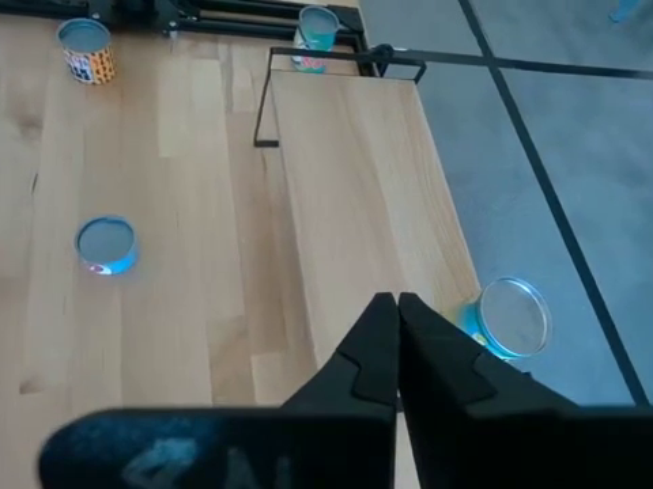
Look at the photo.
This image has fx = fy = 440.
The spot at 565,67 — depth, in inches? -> 97.5 inches
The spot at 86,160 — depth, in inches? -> 23.2 inches
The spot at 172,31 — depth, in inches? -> 27.9 inches
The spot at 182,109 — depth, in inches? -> 26.0 inches
